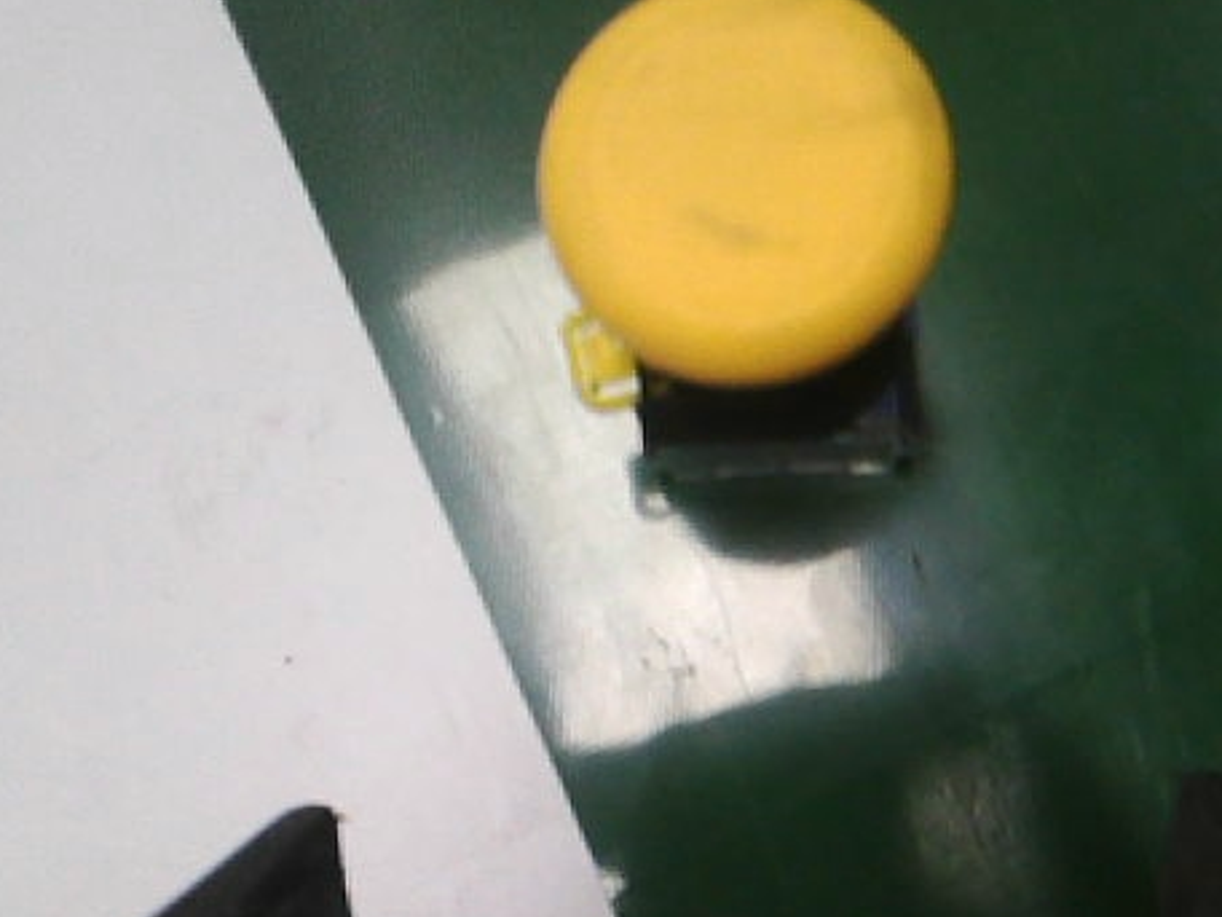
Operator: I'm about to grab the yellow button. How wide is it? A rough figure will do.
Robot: 0.04 m
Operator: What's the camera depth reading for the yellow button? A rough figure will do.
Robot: 0.11 m
